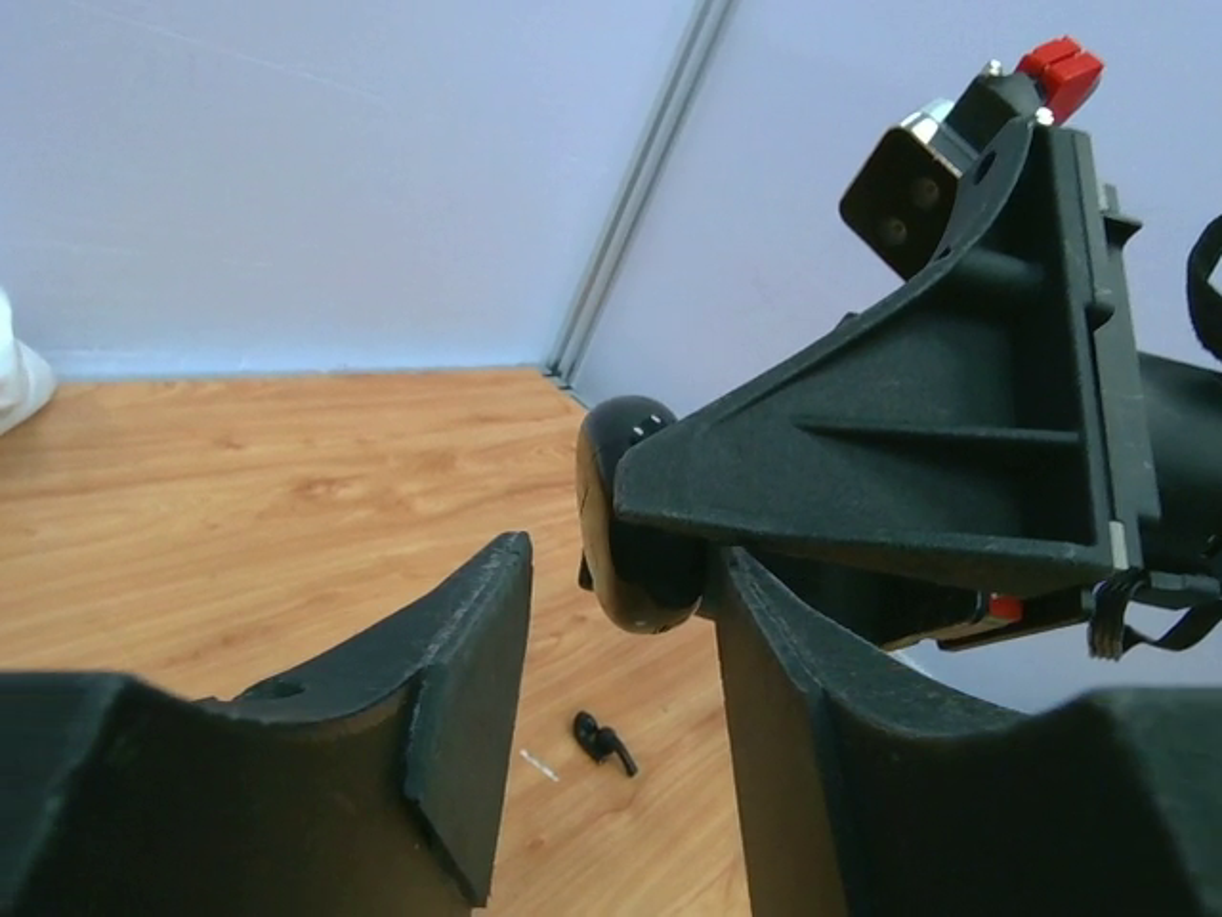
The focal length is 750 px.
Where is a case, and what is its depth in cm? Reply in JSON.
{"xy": [655, 577], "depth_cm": 13.5}
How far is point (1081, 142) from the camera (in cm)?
15.4
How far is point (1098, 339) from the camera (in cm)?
13.9
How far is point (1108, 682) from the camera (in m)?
0.655
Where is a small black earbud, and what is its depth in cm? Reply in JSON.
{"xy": [604, 742], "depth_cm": 43.2}
